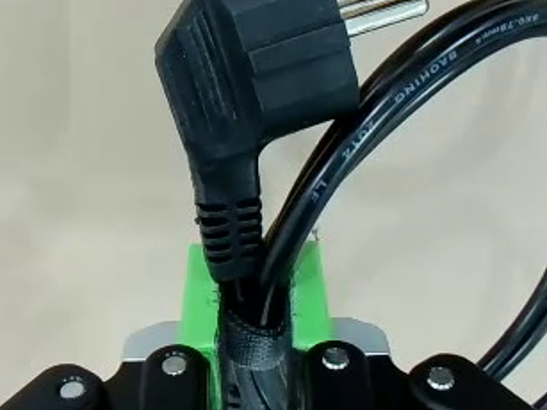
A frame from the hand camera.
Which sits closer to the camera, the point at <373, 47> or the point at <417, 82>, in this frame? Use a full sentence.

For the point at <373, 47> versus the point at <417, 82>, closer to the camera is the point at <417, 82>.

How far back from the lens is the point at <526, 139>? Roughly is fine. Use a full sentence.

The point at <526, 139> appears at a camera distance of 31 cm.

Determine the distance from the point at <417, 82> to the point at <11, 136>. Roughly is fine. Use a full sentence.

A string stretched from the point at <417, 82> to the point at <11, 136> would measure 21 cm.

